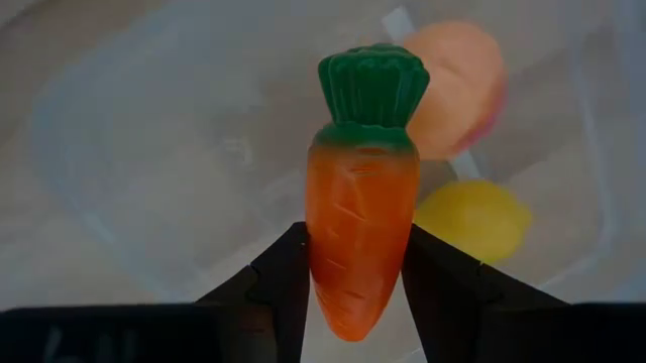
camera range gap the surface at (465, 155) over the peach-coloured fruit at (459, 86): 5 centimeters
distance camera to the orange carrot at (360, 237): 8 centimeters
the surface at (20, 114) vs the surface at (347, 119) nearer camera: the surface at (347, 119)
